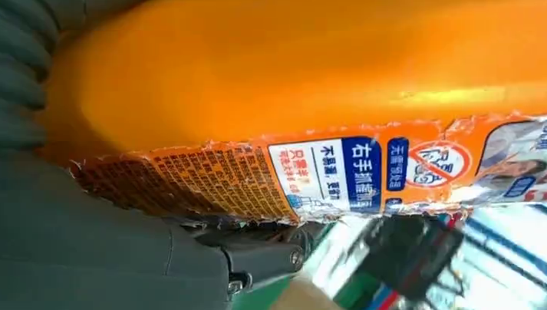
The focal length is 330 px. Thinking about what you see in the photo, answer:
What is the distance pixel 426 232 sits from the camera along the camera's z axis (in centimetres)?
175.6

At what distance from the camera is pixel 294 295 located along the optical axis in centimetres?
71.8

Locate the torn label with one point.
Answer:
(344, 173)

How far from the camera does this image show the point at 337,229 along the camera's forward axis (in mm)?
745

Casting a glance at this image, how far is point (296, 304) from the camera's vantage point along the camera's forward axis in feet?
2.323
